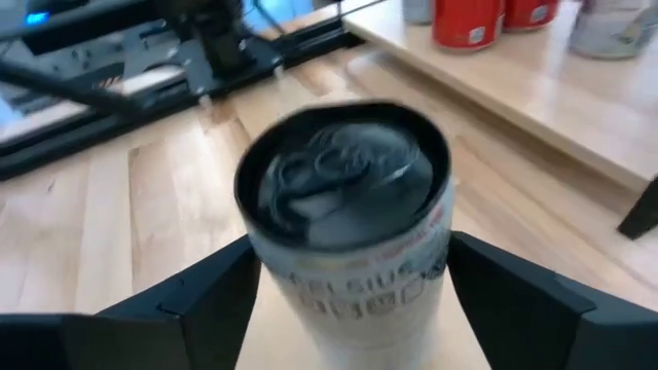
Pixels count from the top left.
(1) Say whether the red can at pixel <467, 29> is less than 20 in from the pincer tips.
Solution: yes
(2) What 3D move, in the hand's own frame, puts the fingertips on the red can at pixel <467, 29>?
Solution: 4.8 in to the right; 3.3 in up; 9.6 in forward
